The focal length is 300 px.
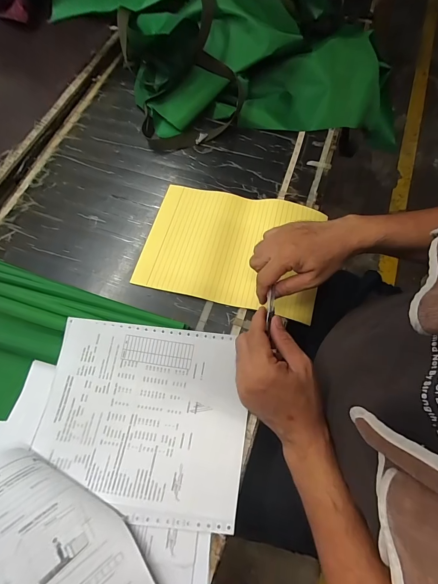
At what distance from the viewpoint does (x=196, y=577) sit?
404mm

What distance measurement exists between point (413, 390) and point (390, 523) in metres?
0.088

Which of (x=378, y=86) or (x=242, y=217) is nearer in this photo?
(x=242, y=217)

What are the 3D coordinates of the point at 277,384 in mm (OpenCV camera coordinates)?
(64, 95, 327)

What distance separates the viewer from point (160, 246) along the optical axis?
55.7 cm

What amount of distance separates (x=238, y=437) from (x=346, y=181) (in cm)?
131.3

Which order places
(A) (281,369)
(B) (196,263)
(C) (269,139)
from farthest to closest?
(C) (269,139)
(B) (196,263)
(A) (281,369)

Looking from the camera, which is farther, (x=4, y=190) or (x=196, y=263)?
(x=4, y=190)

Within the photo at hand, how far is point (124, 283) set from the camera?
1.785 feet

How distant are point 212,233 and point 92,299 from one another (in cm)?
23.1

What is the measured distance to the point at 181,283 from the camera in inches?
20.78

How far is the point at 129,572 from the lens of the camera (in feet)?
1.248

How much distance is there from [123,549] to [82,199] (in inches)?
21.91

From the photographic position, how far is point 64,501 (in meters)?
0.403

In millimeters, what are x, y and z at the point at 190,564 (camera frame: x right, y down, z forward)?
(-30, 321, 407)

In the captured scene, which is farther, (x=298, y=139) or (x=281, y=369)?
(x=298, y=139)

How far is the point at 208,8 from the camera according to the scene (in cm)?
57.3

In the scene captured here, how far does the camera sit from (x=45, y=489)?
40.6cm

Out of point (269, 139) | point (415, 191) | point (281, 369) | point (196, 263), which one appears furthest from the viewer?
point (415, 191)

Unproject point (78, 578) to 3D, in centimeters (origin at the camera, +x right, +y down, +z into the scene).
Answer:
(-14.6, 30.2, 37.8)

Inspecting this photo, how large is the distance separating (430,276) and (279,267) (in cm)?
17.3

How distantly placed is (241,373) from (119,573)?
0.831 feet

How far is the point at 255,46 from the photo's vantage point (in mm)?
578
